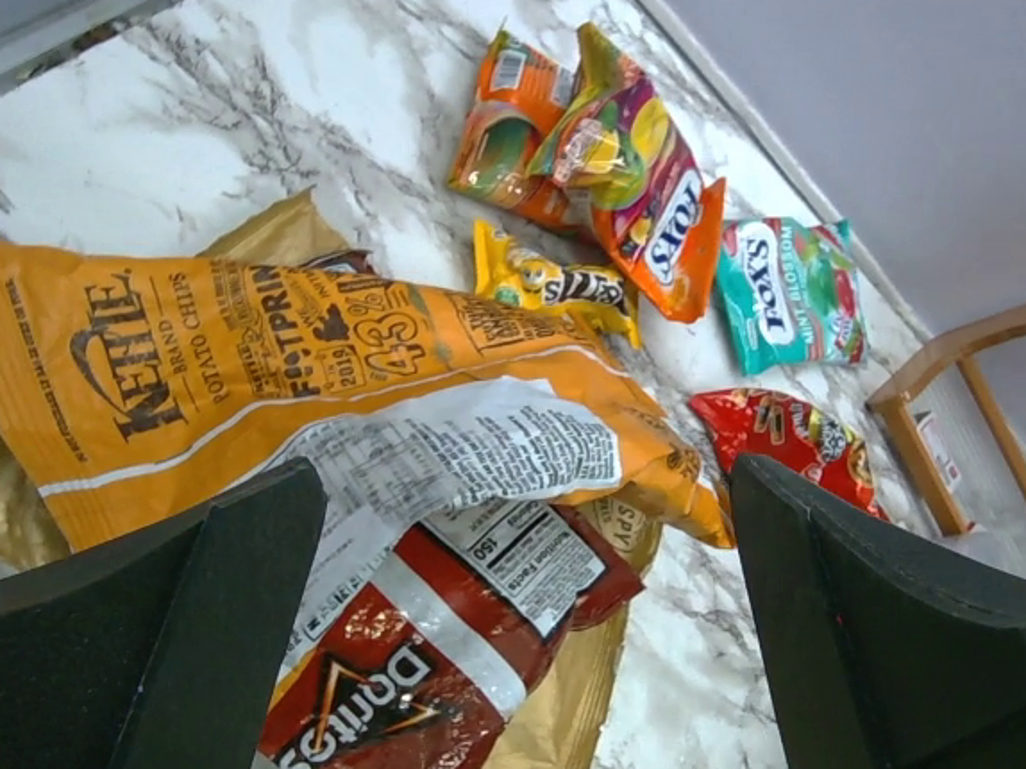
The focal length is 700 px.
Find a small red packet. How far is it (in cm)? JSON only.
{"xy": [776, 426], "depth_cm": 46.5}
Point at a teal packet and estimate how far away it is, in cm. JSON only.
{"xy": [785, 276], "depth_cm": 54.7}
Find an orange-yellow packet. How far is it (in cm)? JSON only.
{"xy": [522, 97], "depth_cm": 43.7}
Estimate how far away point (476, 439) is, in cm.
22.2
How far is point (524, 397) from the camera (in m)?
0.250
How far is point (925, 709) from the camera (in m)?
0.073
